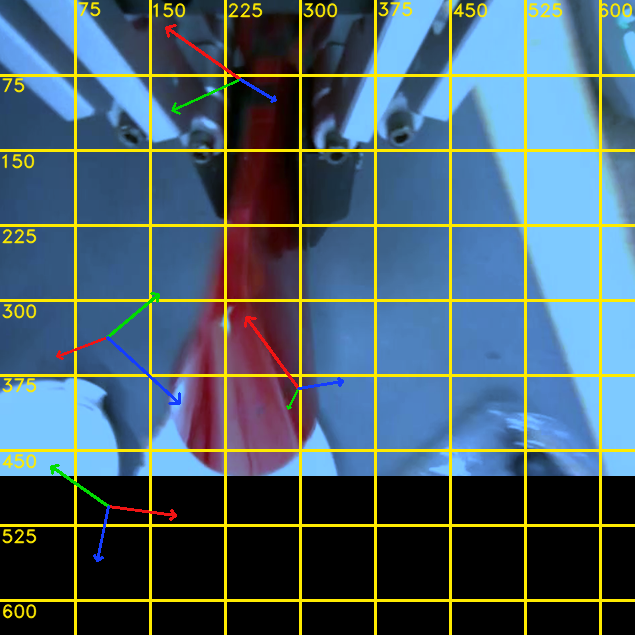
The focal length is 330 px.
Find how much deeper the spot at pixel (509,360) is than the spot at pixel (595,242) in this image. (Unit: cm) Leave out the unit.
2.2
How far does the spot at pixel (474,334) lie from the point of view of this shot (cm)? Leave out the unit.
15.1
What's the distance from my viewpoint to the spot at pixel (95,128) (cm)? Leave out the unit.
14.6
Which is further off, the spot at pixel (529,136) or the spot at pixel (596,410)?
spot at pixel (596,410)
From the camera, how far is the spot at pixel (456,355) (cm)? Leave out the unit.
15.6
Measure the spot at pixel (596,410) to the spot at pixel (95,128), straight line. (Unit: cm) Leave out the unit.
25.3
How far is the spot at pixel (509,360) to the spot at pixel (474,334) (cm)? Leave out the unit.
2.0
